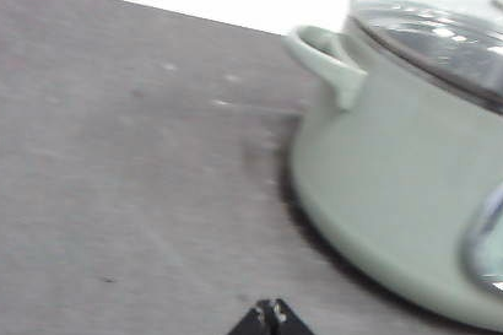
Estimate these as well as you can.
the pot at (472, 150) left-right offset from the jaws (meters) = 0.102 right
